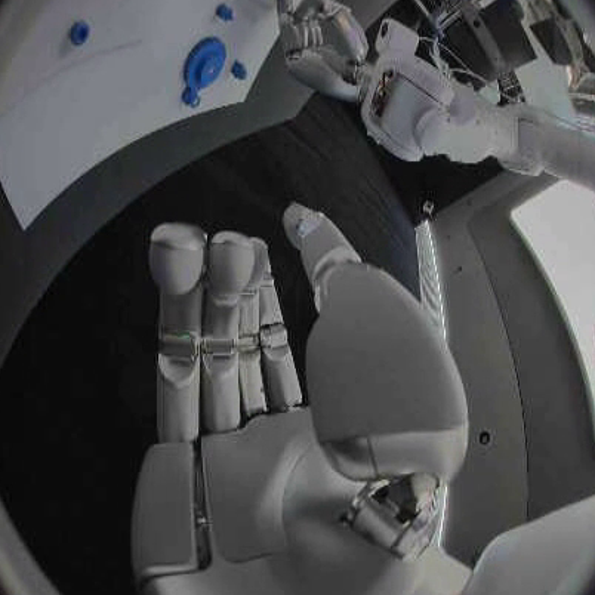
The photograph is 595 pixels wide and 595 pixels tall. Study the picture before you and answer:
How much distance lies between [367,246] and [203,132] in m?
1.277

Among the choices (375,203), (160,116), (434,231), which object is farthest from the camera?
(434,231)

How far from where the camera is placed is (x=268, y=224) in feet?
2.816

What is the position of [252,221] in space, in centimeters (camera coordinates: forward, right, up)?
(80.8, -19.1, 25.8)

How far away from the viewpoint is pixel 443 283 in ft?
5.338

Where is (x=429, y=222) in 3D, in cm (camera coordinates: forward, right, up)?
(221.5, 174.9, 78.8)

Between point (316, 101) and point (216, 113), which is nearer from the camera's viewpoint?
point (216, 113)

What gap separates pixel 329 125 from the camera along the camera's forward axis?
60.34 inches

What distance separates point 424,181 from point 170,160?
2794mm

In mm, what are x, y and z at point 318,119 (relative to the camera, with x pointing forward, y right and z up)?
(1436, 179, 1221)

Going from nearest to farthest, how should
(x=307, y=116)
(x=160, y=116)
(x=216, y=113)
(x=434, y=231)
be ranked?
(x=160, y=116)
(x=216, y=113)
(x=307, y=116)
(x=434, y=231)

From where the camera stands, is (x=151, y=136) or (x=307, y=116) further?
(x=307, y=116)

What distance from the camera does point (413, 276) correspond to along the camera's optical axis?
73.65 inches

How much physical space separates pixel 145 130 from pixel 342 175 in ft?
4.849

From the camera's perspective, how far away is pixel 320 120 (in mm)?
1446

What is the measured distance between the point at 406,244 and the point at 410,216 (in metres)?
0.759

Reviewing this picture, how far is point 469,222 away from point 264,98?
2369 mm

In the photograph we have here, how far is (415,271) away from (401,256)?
312 millimetres

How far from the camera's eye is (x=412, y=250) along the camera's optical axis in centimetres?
206.7

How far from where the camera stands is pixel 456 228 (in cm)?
177.5

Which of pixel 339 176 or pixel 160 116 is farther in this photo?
pixel 339 176

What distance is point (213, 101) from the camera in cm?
24.0

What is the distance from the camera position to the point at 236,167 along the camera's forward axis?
0.802m
